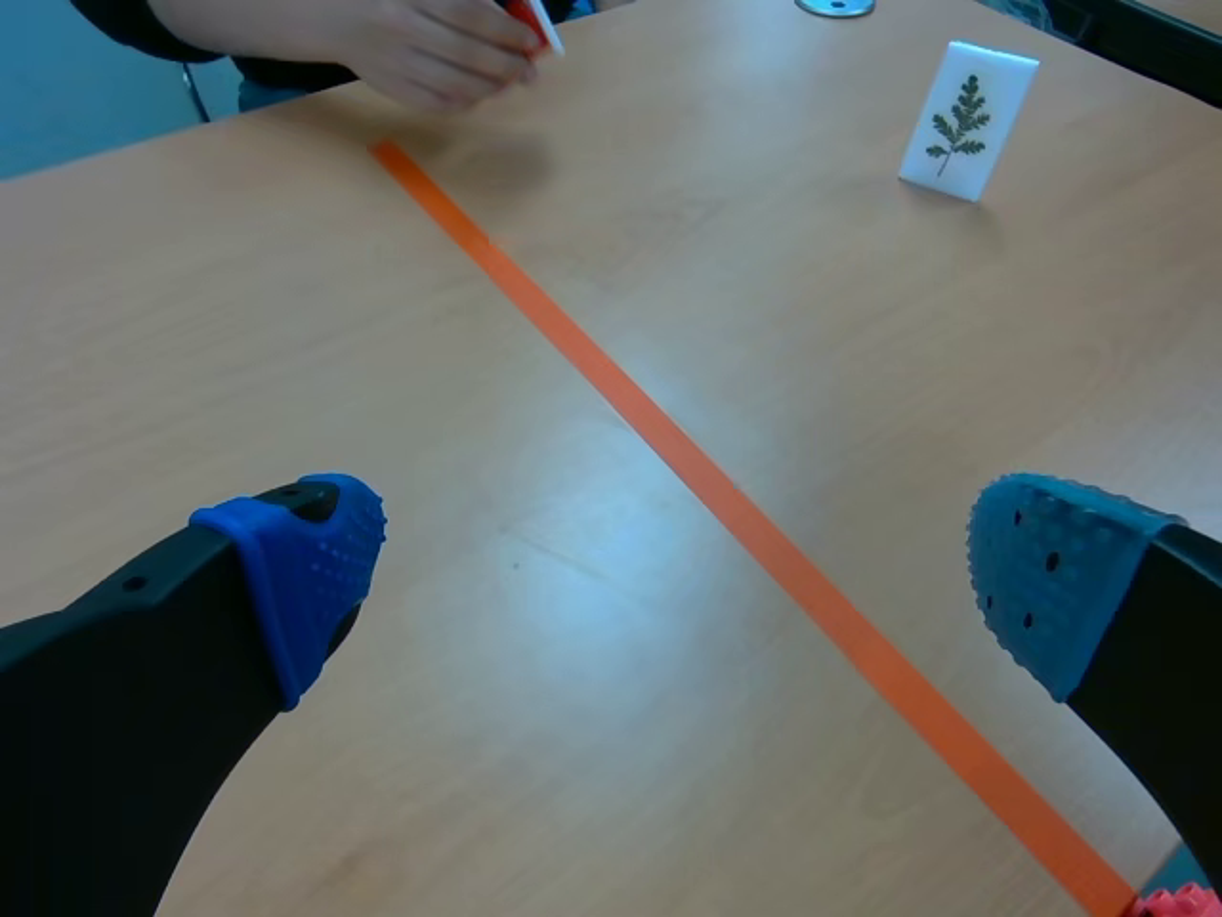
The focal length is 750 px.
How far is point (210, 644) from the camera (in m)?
0.079
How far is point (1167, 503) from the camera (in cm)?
37.3
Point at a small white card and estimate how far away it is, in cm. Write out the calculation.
Position in the image: (969, 119)
Endpoints: (925, 102), (1008, 135)
Span in the image = √((1008 - 925)² + (135 - 102)²) = 89 px
Real span ≈ 5.8 cm
Depth = focal length · real span / span in the image = 750 · 5.8 / 89 = 48.9 cm
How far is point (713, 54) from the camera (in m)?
0.637
